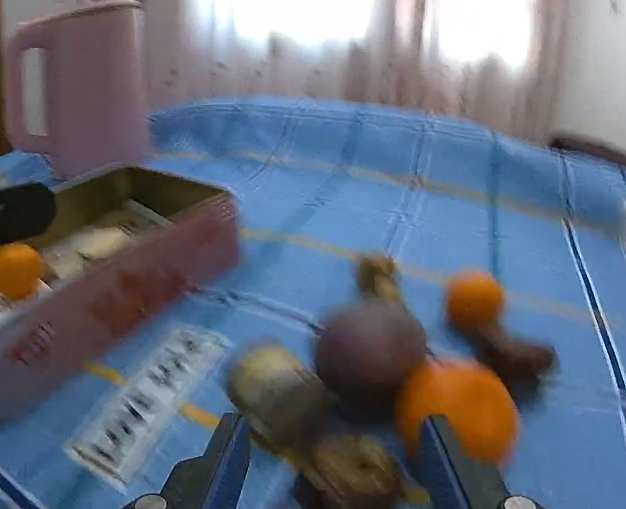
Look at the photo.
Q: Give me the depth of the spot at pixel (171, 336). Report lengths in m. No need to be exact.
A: 0.21
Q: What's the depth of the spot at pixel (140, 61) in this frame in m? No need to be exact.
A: 0.46
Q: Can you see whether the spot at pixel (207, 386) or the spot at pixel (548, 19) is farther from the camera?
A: spot at pixel (548, 19)
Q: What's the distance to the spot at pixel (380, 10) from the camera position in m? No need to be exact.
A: 1.28
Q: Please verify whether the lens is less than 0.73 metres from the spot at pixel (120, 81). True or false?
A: True
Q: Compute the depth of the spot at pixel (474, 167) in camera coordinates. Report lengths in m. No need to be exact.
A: 0.40
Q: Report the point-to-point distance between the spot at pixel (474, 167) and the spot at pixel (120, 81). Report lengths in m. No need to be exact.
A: 0.41
